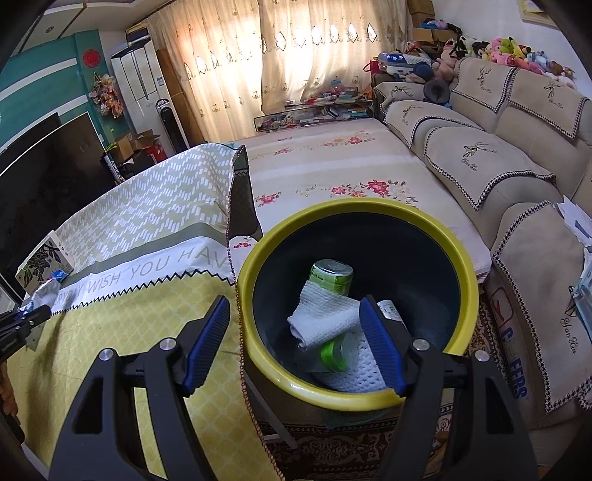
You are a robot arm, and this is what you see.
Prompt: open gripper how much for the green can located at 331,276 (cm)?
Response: It measures about 5.4 centimetres.

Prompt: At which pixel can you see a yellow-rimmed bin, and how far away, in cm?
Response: 470,281, 15.7 centimetres

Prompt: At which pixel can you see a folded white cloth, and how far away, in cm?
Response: 322,318, 26.2 centimetres

